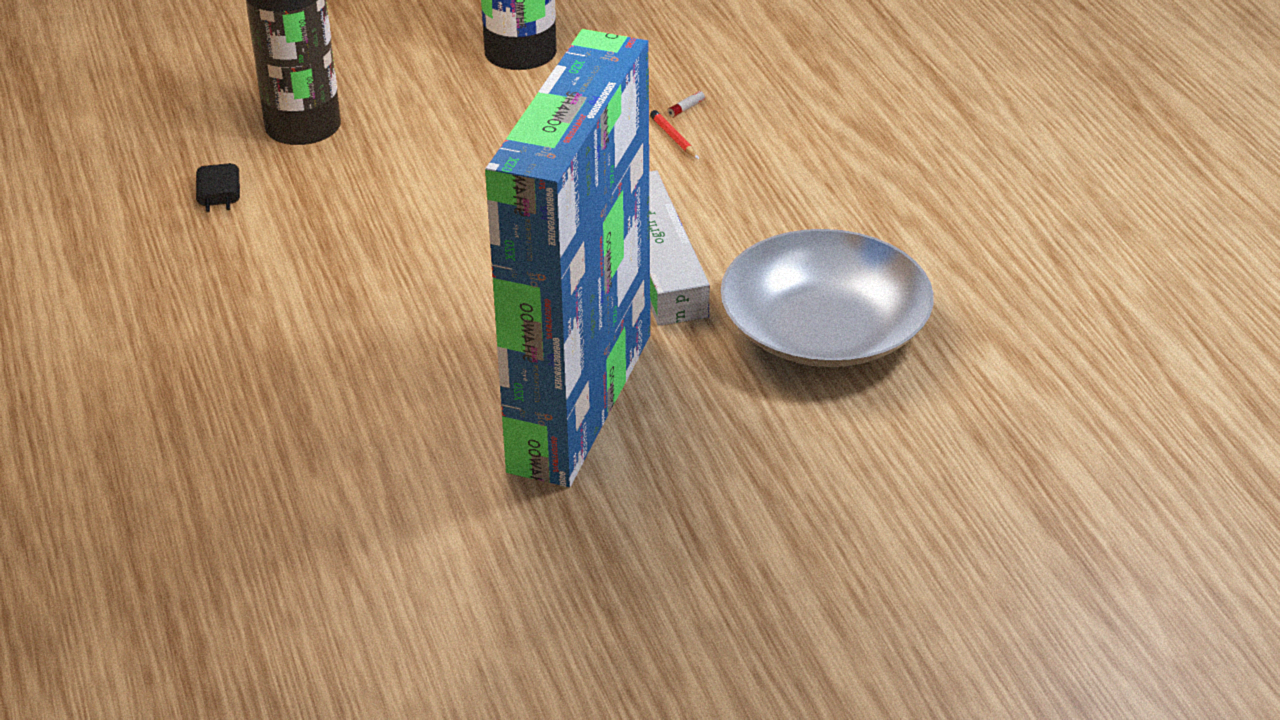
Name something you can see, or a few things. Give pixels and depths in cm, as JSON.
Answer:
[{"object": "charger", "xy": [217, 185], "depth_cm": 193.1}, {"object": "pencil", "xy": [673, 133], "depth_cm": 201.0}]

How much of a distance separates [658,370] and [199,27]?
0.751 meters

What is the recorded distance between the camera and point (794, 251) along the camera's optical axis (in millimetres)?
1832

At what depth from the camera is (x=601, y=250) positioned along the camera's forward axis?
1585mm

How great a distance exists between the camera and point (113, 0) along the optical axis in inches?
87.91

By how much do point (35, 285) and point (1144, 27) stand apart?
3.822 feet

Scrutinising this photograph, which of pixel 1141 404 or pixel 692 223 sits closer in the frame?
pixel 1141 404

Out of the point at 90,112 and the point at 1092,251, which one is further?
the point at 90,112

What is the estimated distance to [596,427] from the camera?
1.675 metres

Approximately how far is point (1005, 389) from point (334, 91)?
0.731 metres

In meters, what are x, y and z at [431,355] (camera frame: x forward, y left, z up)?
(1.765, 0.180, 0.004)

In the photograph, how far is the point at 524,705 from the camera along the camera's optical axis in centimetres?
146.4

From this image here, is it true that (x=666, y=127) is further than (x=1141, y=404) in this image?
Yes

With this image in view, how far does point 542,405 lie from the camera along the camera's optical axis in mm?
1588

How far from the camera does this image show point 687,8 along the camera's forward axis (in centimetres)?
221.0

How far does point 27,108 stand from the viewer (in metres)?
2.069

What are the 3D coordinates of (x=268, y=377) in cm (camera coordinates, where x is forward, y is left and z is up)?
(174.4, 31.7, -1.5)

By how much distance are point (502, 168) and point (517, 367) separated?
0.597 feet
